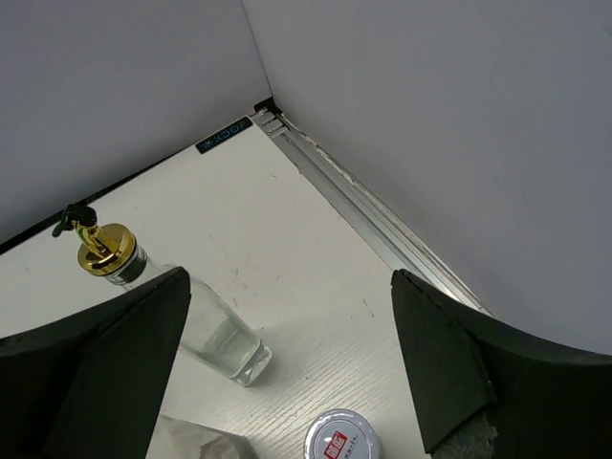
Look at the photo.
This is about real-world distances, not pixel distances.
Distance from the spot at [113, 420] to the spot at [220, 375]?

around 38 cm

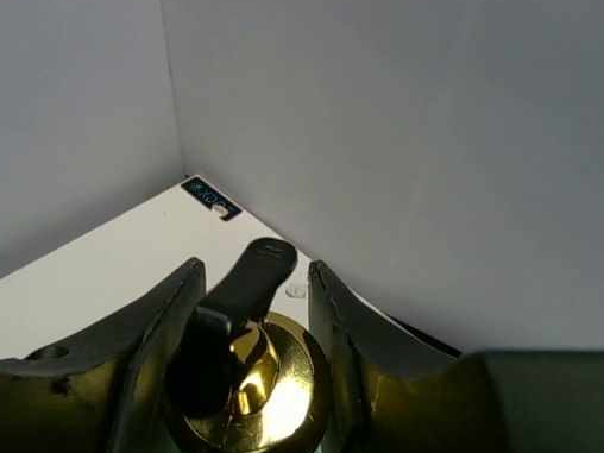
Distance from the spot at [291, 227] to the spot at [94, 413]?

around 58 cm

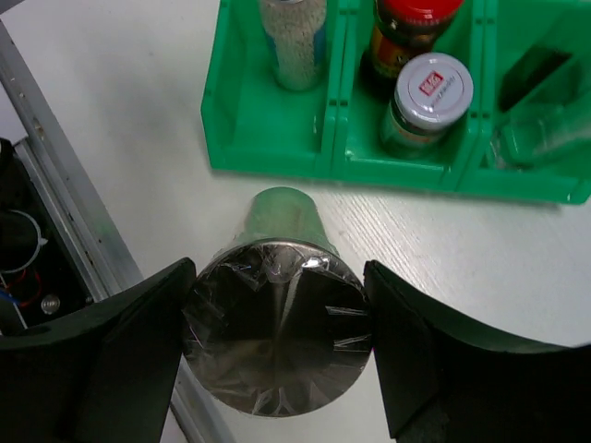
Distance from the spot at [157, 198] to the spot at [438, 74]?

around 30 cm

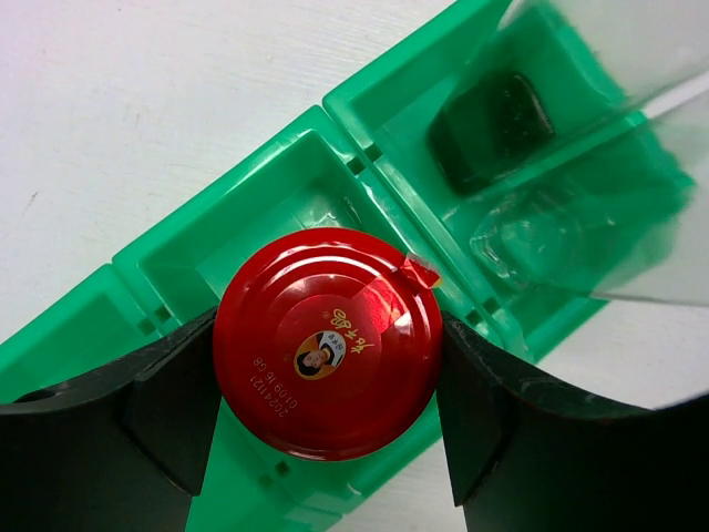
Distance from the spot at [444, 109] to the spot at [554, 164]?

around 7 cm

